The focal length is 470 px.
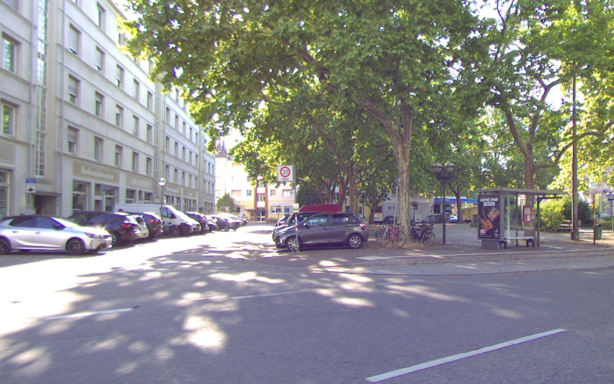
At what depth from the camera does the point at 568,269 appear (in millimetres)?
11041

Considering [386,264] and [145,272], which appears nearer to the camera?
[145,272]

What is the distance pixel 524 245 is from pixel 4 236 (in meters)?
20.2

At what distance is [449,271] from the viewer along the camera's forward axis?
11.0 meters

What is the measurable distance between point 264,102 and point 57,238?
24.7 m

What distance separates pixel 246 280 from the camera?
9.72 metres

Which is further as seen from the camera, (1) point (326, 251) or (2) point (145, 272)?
(1) point (326, 251)

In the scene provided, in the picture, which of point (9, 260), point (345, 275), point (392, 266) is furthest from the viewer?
point (9, 260)

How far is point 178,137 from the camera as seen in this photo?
58893 millimetres

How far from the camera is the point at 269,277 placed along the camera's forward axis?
32.5 ft

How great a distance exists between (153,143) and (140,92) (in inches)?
217

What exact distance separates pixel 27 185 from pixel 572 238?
90.7 feet

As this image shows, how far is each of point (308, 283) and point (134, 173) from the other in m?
36.9

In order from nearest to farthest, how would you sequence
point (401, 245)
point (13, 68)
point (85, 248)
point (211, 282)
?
point (211, 282)
point (401, 245)
point (85, 248)
point (13, 68)

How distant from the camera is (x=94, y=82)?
3458cm

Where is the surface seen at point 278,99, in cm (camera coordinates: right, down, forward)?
(-207, -672, 3637)

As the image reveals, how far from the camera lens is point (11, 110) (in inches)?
993

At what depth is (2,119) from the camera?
2521 cm

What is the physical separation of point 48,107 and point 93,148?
7.15 m

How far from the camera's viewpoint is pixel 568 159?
31.4 metres

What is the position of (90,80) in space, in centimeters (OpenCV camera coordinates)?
(-1447, -723, 3391)

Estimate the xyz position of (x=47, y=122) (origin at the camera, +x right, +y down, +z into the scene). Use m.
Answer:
(-14.49, -3.75, 28.52)

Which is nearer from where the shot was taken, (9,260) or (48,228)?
(9,260)
